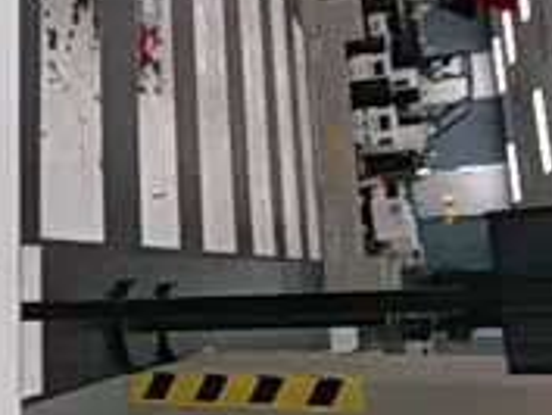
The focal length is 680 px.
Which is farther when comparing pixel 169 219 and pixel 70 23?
pixel 169 219

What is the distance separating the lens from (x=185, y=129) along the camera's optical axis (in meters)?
3.165

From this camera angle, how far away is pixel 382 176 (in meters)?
7.829

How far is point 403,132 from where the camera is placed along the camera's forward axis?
25.429ft

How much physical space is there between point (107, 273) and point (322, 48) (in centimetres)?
517.5

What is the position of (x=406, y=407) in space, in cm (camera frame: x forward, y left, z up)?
(213.9, -36.6, -57.9)

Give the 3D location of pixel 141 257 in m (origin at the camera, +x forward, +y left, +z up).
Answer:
(2.587, 0.520, -0.192)

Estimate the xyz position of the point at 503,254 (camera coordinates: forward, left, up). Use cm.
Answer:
(152.0, -45.8, -9.2)

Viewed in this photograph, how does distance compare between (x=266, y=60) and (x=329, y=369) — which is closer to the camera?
(x=329, y=369)

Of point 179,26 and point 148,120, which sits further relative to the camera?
point 179,26

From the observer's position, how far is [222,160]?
12.181 feet

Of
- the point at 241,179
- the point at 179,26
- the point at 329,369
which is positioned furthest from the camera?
the point at 241,179

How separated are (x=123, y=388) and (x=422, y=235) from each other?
5.696 m

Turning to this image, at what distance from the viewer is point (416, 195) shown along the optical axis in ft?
25.146

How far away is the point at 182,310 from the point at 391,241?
6.372m

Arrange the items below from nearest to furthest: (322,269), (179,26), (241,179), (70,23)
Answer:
(70,23) → (179,26) → (241,179) → (322,269)

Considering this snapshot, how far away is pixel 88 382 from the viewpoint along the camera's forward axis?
2122 millimetres

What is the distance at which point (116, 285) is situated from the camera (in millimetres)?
2368

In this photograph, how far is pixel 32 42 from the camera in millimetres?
1915

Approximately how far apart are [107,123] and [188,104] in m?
0.918

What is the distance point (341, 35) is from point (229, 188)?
3.896 meters

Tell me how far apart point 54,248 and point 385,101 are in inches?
244.99

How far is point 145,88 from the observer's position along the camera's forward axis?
2748 millimetres
